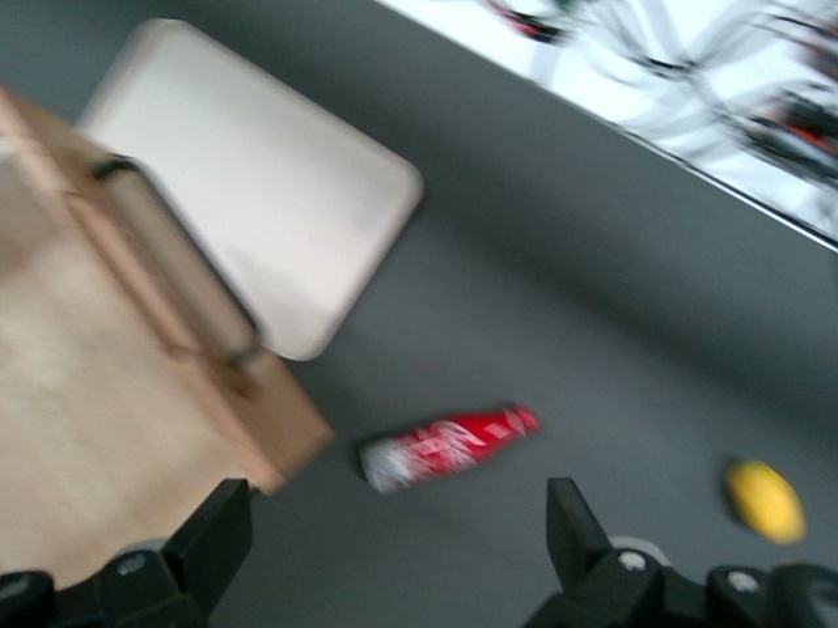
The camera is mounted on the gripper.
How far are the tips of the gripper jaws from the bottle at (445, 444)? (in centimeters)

41.3

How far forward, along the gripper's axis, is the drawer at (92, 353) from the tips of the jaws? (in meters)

0.191

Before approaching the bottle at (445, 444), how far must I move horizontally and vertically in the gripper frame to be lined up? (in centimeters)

3.1 right, 14.0 down

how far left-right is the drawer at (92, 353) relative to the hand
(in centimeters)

22.1 left

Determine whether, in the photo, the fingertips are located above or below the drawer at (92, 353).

below

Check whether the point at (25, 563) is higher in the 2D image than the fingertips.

no

